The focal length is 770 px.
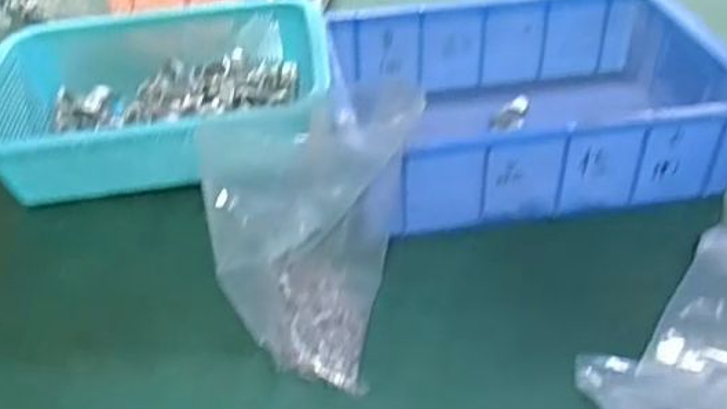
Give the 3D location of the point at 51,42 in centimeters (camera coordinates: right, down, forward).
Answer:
(-26.2, -13.7, 64.1)

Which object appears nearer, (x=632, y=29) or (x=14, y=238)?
(x=14, y=238)

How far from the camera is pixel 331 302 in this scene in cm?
47.5

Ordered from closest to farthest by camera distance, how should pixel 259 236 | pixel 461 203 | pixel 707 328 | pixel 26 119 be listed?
pixel 259 236, pixel 707 328, pixel 461 203, pixel 26 119

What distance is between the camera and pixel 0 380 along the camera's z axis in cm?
45.4

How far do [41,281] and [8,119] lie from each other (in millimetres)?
156

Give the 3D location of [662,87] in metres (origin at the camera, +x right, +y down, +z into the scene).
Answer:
(0.246, -0.096, 0.638)

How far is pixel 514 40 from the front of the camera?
66.7cm

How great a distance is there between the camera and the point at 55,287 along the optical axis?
521 millimetres

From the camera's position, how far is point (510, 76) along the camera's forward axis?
0.69 m

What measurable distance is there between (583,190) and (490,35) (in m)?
0.18

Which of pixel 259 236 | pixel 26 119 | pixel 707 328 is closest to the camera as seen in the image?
pixel 259 236

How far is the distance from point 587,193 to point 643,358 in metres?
0.13

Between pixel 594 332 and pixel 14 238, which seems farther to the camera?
pixel 14 238

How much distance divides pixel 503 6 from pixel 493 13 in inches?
0.40

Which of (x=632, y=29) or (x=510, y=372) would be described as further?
(x=632, y=29)

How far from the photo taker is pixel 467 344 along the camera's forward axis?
472 mm

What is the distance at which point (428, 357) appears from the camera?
0.46 metres

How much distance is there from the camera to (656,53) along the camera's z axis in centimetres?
64.8

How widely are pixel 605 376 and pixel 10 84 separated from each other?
0.49m

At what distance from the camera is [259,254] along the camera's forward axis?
1.402 ft

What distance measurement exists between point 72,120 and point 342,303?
12.70 inches

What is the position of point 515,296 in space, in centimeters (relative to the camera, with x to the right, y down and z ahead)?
(9.9, 6.0, 51.0)
